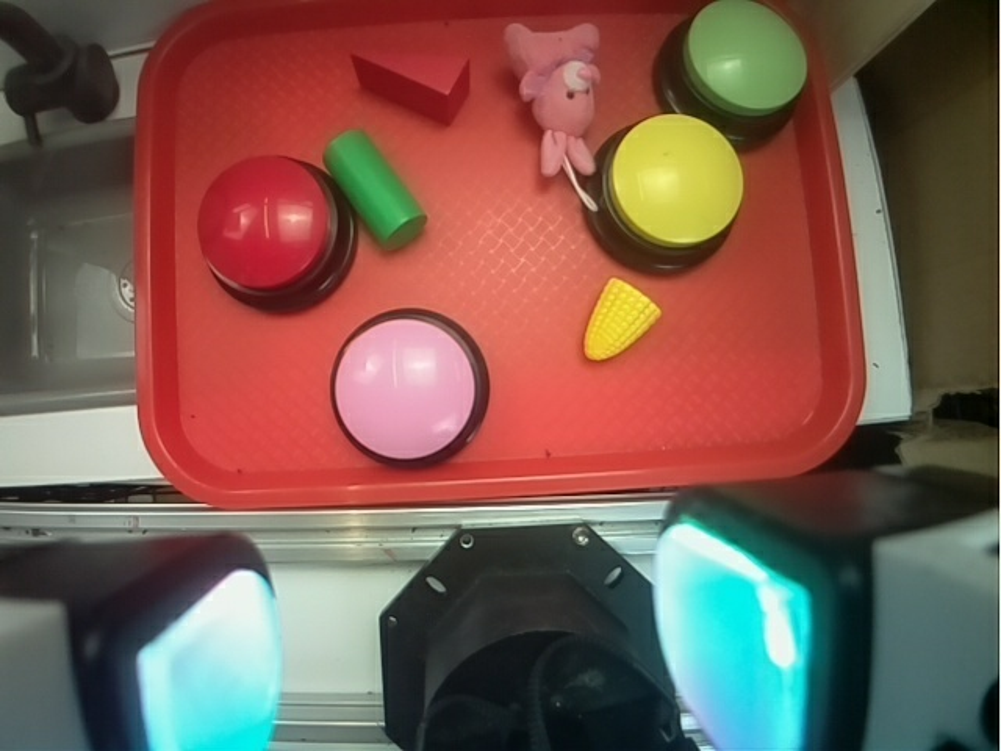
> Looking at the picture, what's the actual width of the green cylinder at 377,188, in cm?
2.8
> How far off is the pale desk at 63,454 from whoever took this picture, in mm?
286
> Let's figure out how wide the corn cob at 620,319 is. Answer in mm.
29
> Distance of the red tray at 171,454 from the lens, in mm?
277
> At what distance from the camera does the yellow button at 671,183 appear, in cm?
26.0
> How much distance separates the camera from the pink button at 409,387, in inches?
10.1
